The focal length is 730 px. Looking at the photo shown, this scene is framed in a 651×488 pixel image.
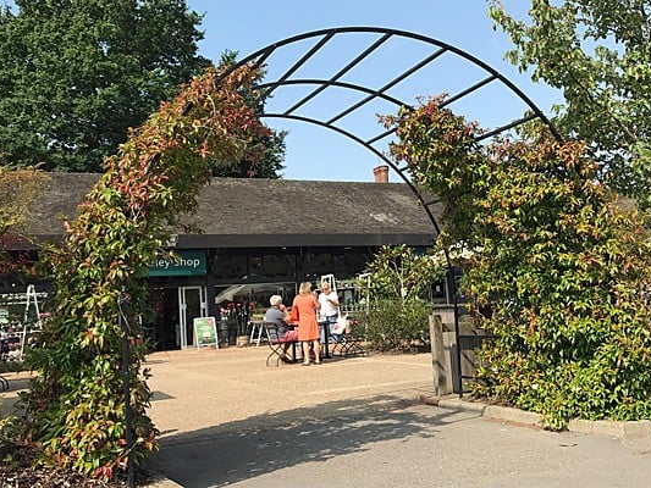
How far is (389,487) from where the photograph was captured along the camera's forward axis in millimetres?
5632

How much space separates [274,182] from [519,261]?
20.5m

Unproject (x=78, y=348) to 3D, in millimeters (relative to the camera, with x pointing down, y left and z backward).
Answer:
(798, 1883, -5647)

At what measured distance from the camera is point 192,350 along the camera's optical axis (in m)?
21.6

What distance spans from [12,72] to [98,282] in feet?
105

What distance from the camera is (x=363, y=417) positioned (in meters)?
8.56

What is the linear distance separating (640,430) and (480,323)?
7.26ft

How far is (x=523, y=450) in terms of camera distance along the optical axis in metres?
6.59

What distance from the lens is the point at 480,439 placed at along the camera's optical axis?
7.11 metres

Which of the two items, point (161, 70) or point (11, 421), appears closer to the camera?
point (11, 421)

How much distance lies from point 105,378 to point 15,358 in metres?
1.31

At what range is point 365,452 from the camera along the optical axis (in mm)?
6834

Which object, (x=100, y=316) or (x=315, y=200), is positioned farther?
(x=315, y=200)

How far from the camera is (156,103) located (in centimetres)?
3664

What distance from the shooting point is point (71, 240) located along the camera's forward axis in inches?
228

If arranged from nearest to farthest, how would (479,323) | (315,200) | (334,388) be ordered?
(479,323), (334,388), (315,200)

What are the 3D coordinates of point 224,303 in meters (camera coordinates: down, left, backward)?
(1.85, 3.17, -23.02)

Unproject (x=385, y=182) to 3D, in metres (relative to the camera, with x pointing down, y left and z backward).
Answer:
(-2.88, -2.80, -34.23)

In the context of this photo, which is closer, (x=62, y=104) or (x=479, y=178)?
(x=479, y=178)

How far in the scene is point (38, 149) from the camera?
3253 cm

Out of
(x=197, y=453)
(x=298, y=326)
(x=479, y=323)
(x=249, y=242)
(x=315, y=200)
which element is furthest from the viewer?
(x=315, y=200)

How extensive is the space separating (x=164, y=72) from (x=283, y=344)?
86.8ft

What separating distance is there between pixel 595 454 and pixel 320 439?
2640mm
